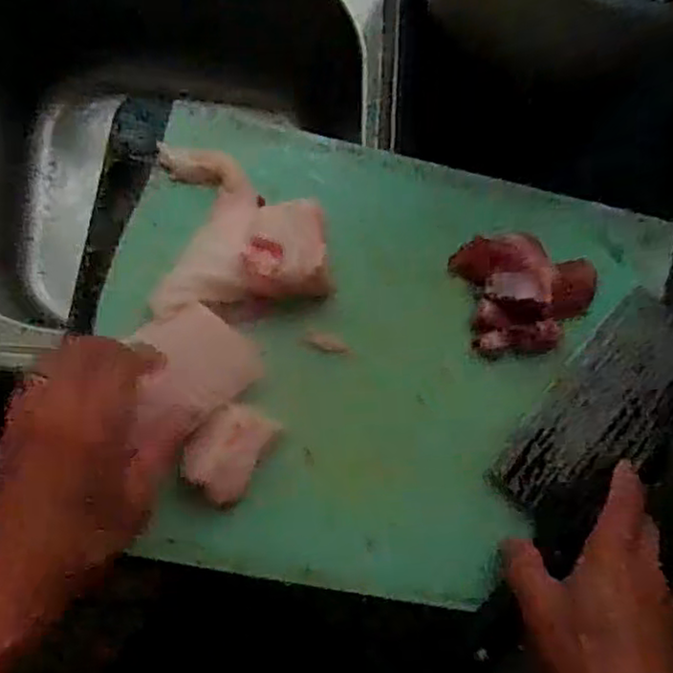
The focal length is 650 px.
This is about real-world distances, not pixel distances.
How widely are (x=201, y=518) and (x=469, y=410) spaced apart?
19.5cm

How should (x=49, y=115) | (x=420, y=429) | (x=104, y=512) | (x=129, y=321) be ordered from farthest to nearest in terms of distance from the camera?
1. (x=49, y=115)
2. (x=420, y=429)
3. (x=129, y=321)
4. (x=104, y=512)

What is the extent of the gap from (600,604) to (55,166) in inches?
22.80

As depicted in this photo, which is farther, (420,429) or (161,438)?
(420,429)

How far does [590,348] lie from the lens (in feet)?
1.54

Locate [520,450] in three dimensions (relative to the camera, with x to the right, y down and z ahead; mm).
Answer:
(125, 79, 448)

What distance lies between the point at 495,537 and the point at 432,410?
0.307ft

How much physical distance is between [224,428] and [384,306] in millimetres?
139

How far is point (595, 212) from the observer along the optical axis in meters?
0.49

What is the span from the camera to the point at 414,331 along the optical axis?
0.46 meters

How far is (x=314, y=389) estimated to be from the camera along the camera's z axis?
43.5 cm

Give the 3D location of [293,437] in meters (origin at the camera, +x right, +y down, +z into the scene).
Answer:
(-0.029, 0.068, 0.430)

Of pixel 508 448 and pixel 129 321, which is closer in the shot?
pixel 129 321

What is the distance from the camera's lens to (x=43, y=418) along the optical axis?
12.18 inches

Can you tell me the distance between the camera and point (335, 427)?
0.44 meters

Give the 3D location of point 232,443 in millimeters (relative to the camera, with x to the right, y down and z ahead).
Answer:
(-64, 67, 397)

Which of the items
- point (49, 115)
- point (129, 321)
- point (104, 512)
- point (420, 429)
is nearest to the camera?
point (104, 512)

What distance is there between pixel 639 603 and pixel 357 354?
221 mm

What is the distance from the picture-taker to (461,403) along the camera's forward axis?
0.45 metres

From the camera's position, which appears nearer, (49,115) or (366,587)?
(366,587)

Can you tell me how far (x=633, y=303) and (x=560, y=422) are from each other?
0.345 ft

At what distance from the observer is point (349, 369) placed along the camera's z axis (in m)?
0.44

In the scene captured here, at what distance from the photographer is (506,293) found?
44.6cm
